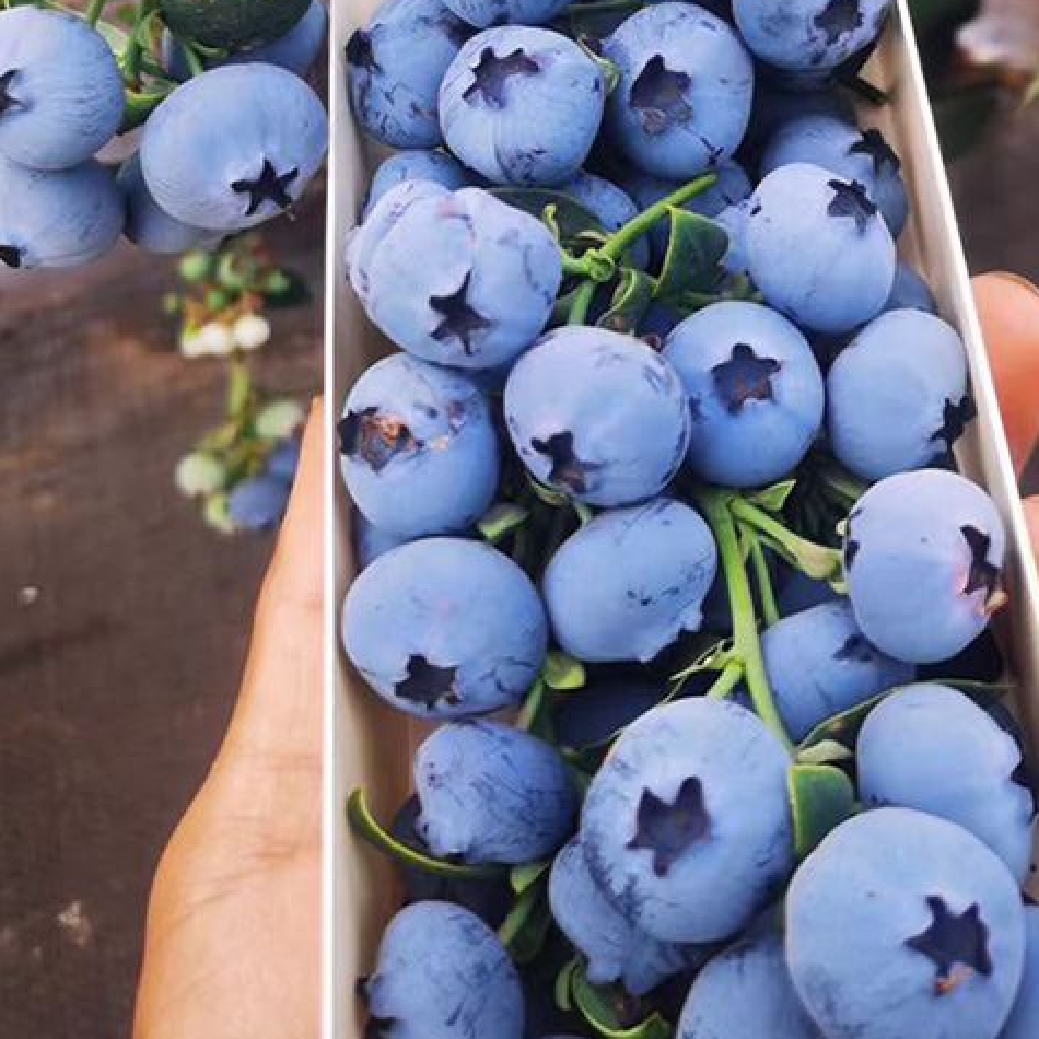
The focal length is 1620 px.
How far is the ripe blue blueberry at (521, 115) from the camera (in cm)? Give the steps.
Edges: (438, 105), (604, 105)
Physical size ≈ 2.0 cm
Size in pixels = 604 − 438 = 166 px
Depth = focal length × physical size / size in pixels = 1620 × 2.0 / 166 = 19.5 cm
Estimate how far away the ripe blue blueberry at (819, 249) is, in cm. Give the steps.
Edges: (819, 167), (819, 335)
Physical size ≈ 2.0 cm
Size in pixels = 335 − 167 = 168 px
Depth = focal length × physical size / size in pixels = 1620 × 2.0 / 168 = 19.3 cm
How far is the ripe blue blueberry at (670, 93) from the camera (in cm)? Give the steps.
Edges: (679, 3), (679, 183)
Physical size ≈ 2.3 cm
Size in pixels = 183 − 3 = 180 px
Depth = focal length × physical size / size in pixels = 1620 × 2.3 / 180 = 20.7 cm
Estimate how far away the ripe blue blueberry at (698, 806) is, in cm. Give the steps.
Edges: (684, 699), (684, 947)
Physical size ≈ 2.4 cm
Size in pixels = 947 − 699 = 248 px
Depth = focal length × physical size / size in pixels = 1620 × 2.4 / 248 = 15.7 cm
